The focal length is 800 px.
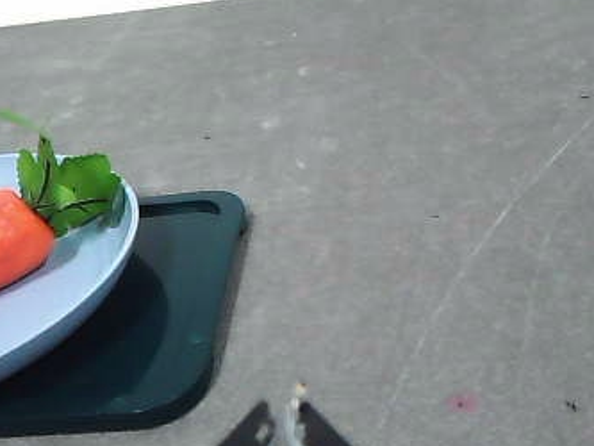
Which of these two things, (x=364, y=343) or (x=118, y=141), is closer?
(x=364, y=343)

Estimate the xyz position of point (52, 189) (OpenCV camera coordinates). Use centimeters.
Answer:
(-11.3, -1.5, 37.1)

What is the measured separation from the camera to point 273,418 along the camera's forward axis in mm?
119

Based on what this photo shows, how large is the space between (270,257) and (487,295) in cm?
10.2

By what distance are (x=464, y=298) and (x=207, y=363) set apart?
0.108m

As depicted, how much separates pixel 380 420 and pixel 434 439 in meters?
0.020

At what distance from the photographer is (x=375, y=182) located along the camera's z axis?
0.419m

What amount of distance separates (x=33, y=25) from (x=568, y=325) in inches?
23.48

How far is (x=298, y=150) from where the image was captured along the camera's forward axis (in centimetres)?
46.3

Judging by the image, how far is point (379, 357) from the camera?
1.007 ft

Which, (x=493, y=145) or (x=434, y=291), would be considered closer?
(x=434, y=291)

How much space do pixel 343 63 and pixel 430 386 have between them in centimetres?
32.5

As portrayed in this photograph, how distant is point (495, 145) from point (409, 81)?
0.107 m

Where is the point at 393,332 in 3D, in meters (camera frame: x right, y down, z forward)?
(0.038, 0.044, 0.318)

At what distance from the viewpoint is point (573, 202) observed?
0.378 m

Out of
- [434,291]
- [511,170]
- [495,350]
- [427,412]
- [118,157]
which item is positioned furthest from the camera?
[118,157]

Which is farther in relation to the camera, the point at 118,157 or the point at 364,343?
the point at 118,157

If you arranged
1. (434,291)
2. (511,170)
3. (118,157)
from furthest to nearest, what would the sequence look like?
(118,157)
(511,170)
(434,291)

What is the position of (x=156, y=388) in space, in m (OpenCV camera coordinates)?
(-0.053, 0.062, 0.298)

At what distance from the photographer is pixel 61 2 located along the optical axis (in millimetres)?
741

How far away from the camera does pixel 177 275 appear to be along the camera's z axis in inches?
14.27

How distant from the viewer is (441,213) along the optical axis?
0.387 meters

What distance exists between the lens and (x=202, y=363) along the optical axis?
304mm
